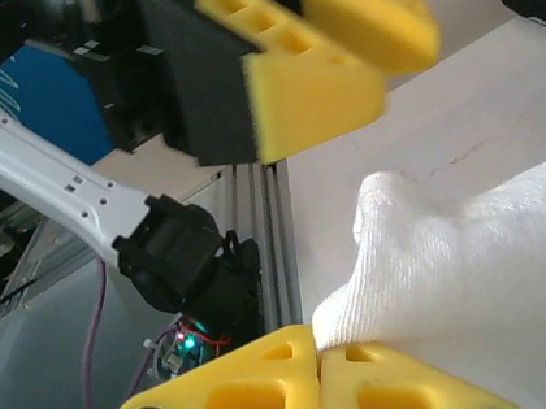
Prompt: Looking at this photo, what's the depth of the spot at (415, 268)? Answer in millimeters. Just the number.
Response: 91

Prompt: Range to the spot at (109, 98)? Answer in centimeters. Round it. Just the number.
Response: 17

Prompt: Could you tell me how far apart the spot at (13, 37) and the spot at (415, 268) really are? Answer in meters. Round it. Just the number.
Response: 0.24

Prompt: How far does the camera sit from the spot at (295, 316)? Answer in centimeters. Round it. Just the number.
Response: 49

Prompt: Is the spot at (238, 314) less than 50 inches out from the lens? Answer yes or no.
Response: Yes

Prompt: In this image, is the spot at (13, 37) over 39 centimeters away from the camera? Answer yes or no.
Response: No

